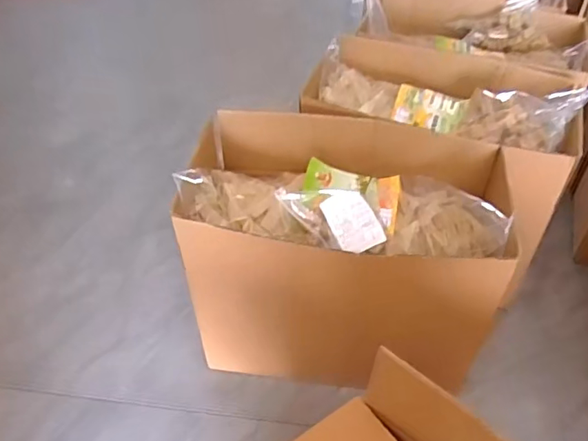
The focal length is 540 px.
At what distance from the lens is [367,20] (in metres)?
1.004

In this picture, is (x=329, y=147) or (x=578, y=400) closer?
(x=329, y=147)

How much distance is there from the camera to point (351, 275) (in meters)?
0.692

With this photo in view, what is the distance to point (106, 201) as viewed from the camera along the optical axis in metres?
1.155

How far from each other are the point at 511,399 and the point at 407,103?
0.606 metres

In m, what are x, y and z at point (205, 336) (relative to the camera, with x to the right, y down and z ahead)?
(-0.131, 0.176, 0.825)

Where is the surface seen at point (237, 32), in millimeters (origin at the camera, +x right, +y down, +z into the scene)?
(-203, -705, 2110)

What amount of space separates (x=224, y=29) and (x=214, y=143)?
4.786 ft

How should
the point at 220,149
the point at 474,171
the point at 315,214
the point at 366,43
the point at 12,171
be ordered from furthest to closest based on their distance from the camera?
the point at 12,171, the point at 366,43, the point at 220,149, the point at 474,171, the point at 315,214

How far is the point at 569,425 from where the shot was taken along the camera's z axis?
3.102 feet

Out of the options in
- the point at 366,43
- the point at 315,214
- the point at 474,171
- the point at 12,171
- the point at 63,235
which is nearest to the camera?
the point at 315,214

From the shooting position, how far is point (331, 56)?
2.982 ft

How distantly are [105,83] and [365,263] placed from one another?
49.58 inches

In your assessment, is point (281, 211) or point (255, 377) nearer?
point (281, 211)

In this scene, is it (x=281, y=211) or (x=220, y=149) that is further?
(x=220, y=149)

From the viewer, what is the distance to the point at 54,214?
1.123 meters

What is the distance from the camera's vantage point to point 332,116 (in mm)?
786

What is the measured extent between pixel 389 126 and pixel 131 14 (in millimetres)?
1500

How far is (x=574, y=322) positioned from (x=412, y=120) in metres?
0.510

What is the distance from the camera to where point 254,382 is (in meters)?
0.885

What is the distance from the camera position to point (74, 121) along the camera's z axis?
4.645ft

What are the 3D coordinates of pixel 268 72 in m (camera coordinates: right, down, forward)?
(-0.075, -0.479, 1.804)

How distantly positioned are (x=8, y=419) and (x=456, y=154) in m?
0.754
